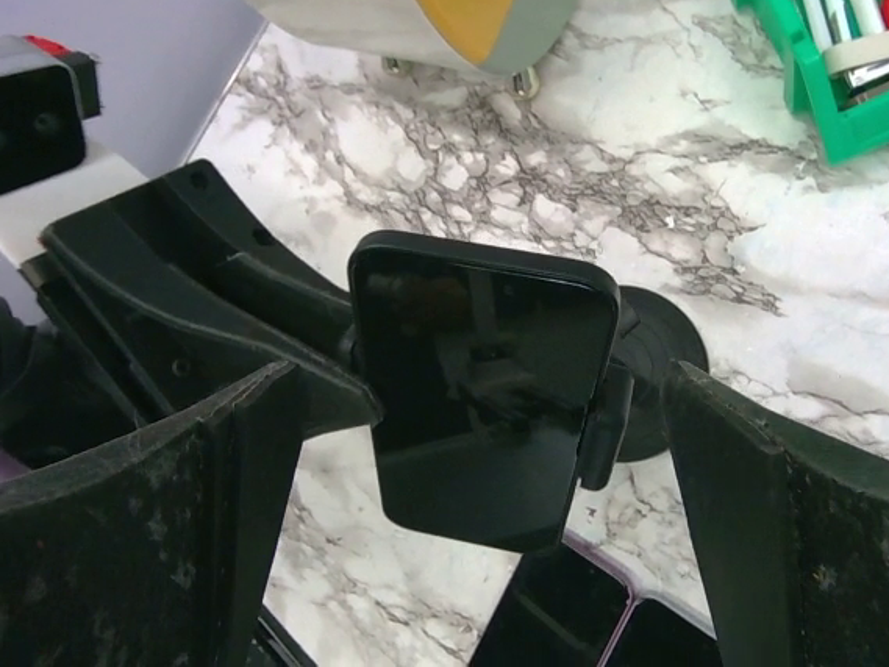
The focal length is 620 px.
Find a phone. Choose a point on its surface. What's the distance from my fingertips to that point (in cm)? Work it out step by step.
Where the fingertips would meet: at (480, 377), depth ≈ 14.9 cm
Phone: at (485, 350), depth ≈ 16.7 cm
Forward = object depth - fingertip depth = 16.7 - 14.9 = 1.8 cm
Right of the fingertips ≈ 0.1 cm
Down from the fingertips ≈ -0.5 cm
Straight-line distance = √(forward² + right² + down²) = √(1.8² + 0.1² + (-0.5)²) = 1.9 cm
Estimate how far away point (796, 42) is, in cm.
32.2
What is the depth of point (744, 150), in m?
0.397
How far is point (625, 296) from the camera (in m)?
0.394
